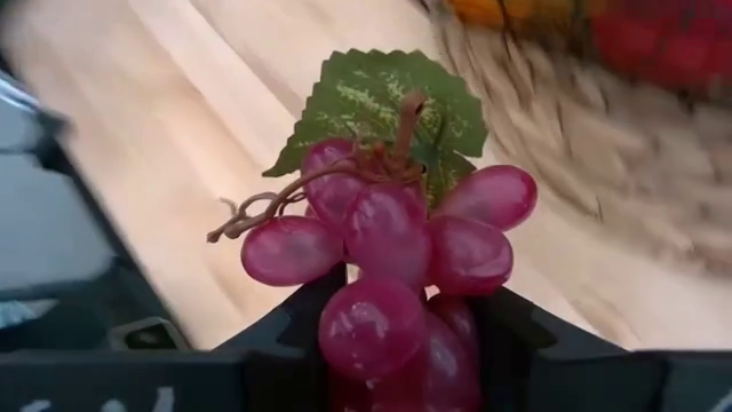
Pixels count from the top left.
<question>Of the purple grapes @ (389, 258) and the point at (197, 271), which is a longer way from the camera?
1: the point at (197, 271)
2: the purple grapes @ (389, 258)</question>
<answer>1</answer>
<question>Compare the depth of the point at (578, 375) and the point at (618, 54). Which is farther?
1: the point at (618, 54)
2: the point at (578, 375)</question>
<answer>1</answer>
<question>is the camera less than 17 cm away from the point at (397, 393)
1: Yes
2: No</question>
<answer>1</answer>
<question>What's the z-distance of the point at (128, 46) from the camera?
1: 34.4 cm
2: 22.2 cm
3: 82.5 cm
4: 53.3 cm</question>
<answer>1</answer>
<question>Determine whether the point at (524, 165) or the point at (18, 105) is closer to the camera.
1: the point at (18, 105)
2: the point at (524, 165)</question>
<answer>2</answer>
